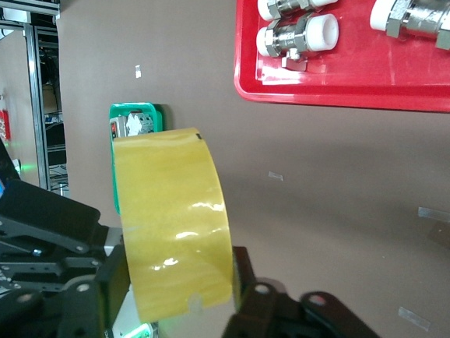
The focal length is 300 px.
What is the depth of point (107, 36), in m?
0.90
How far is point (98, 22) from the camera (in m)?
0.93
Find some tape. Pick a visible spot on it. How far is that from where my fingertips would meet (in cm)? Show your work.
Where the fingertips would meet: at (182, 262), depth ~ 16.4 cm
Tape: at (172, 205), depth ~ 14.5 cm
Forward = object depth - fingertip depth = 14.5 - 16.4 = -1.9 cm
Right of the fingertips ~ -0.4 cm
Down from the fingertips ~ -3.4 cm
Distance = sqrt(forward**2 + right**2 + down**2) = sqrt((-1.9)**2 + (-0.4)**2 + (-3.4)**2) = 3.9 cm
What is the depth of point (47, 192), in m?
0.22
